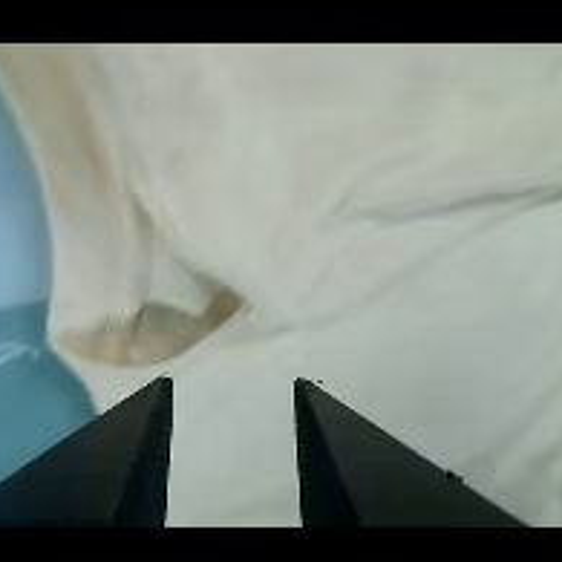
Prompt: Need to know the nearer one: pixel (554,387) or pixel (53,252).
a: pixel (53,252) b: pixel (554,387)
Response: a

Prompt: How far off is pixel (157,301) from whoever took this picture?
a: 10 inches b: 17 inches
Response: a

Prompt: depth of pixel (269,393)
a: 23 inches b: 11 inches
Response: b

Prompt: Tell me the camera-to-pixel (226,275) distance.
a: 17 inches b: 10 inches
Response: b

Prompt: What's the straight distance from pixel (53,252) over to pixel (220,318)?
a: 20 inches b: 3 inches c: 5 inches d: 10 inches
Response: b

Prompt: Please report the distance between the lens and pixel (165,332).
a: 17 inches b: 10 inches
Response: b

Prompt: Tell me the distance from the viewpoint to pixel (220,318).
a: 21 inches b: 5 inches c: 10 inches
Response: c

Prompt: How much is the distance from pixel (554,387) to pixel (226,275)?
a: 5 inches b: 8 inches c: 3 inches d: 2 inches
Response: b

